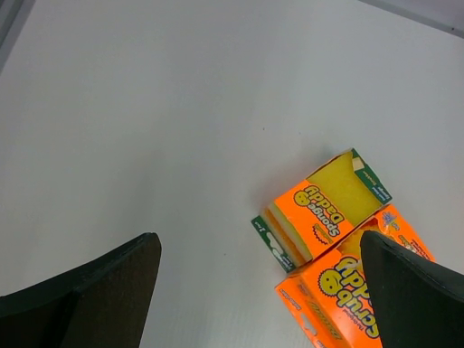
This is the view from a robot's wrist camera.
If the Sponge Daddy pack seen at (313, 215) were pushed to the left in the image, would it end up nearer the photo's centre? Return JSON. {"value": "yes"}
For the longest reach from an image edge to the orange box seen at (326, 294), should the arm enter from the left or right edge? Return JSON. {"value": "left"}
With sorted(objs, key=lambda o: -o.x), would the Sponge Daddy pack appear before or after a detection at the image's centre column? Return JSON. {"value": "before"}
